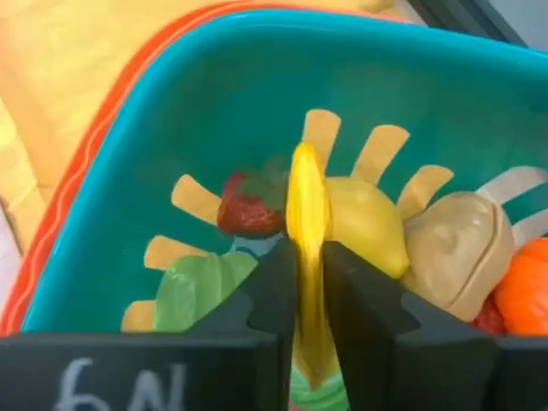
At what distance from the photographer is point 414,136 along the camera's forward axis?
14.1cm

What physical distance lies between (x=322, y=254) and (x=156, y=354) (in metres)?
0.070

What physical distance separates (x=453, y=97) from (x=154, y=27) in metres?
0.173

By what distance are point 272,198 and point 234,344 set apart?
0.424 feet

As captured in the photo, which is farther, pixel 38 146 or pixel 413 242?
pixel 38 146

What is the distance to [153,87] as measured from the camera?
0.359 feet

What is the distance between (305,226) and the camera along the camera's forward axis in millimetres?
104

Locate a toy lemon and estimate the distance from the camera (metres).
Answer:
[365, 223], 0.147 metres

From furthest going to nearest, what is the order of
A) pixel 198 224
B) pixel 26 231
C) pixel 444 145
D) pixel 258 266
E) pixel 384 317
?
1. pixel 26 231
2. pixel 198 224
3. pixel 444 145
4. pixel 258 266
5. pixel 384 317

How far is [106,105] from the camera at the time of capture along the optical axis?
11.7cm

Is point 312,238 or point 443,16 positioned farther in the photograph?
point 443,16

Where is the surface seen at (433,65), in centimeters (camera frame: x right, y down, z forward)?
(4.7, -4.1, 10.9)

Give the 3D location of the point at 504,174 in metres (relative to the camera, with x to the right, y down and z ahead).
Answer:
(0.088, -0.012, 0.142)

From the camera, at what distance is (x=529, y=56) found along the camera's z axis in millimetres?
96

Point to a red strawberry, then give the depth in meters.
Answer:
(248, 211), 0.165 meters

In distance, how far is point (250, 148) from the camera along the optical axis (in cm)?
15.4

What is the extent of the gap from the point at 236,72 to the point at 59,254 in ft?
0.248

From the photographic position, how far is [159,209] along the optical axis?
0.138 meters

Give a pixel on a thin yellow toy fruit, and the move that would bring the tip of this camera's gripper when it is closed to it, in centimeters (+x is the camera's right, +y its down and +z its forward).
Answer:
[306, 217], offset (0.0, -1.5, -0.4)

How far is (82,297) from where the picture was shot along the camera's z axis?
0.107 meters
